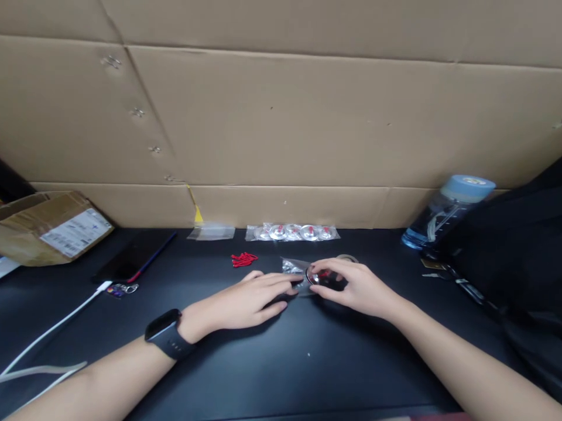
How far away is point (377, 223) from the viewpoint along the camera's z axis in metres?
0.508

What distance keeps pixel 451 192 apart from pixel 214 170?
1.588ft

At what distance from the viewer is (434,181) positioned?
0.405 m

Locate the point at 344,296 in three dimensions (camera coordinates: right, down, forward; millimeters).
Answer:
(98, 173, 276)

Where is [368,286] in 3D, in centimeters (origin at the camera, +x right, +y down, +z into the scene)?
(12.6, 14.4, 25.6)

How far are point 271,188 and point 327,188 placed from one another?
0.132m

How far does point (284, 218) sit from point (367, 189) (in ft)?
0.761

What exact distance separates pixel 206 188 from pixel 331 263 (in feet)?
1.098

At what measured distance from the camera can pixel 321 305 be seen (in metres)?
0.333

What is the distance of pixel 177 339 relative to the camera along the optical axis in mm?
238

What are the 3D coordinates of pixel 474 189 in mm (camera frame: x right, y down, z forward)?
(361, -53, 310)

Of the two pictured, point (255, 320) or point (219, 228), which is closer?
point (255, 320)

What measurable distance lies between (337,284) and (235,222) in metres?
0.320

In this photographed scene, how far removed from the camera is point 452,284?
36.3 centimetres

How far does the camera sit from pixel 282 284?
1.059 ft

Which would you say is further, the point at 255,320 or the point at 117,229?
the point at 117,229

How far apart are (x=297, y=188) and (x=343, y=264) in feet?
0.782

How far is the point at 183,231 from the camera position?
0.510 m

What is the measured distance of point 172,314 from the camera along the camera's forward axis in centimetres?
26.3

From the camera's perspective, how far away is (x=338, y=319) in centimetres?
32.1
